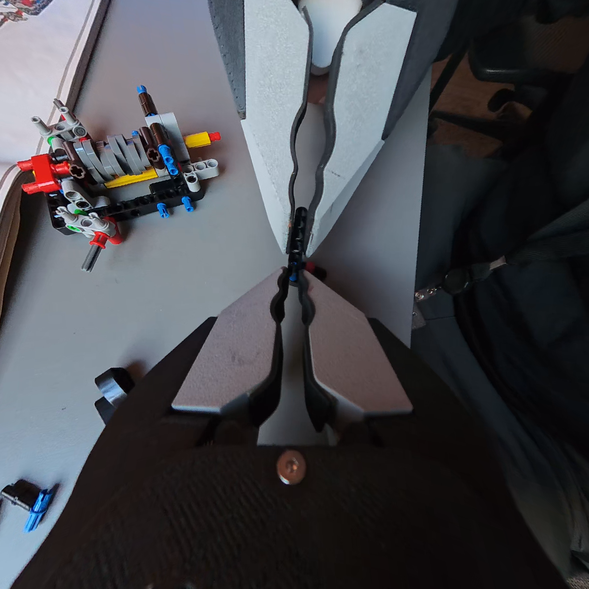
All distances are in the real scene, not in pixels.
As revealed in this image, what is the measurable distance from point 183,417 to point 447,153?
0.44 metres

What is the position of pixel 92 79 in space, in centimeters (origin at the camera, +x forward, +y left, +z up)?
(19.3, 15.8, 16.8)

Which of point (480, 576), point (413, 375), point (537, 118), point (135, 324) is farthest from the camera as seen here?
point (537, 118)

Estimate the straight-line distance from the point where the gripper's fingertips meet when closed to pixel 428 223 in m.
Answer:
0.24

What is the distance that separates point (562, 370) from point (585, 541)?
0.19 m

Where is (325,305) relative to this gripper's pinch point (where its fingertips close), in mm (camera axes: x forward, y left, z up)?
(-51, -13, -20)

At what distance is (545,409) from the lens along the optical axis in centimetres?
22.5

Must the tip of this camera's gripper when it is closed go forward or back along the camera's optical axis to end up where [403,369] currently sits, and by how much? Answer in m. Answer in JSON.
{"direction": "back", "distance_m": 0.077}

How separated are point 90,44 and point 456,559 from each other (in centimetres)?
34.8

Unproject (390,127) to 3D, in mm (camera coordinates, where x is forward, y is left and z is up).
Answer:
(106, -41, 72)

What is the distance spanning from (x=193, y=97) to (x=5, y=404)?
0.23 m

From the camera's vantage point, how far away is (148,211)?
0.533 ft

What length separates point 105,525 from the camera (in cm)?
4.2

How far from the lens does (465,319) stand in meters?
0.27

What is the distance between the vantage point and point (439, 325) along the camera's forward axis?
29.4 cm

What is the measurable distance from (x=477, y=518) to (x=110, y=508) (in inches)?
2.57

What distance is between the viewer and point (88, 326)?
0.466 feet

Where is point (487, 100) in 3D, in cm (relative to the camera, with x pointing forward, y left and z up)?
(114.5, -89.4, 90.0)

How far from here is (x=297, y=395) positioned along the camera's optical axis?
0.465ft

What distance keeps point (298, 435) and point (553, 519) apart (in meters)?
0.28

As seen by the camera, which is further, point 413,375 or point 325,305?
point 325,305

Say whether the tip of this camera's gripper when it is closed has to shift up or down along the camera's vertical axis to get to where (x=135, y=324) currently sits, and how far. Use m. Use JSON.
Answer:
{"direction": "down", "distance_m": 0.032}

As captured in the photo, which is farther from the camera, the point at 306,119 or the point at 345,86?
the point at 306,119

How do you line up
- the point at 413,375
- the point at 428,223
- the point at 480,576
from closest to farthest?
1. the point at 480,576
2. the point at 413,375
3. the point at 428,223

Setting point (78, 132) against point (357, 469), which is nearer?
point (357, 469)

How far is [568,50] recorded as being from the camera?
0.900 feet

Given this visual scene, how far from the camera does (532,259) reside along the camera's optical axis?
0.647ft
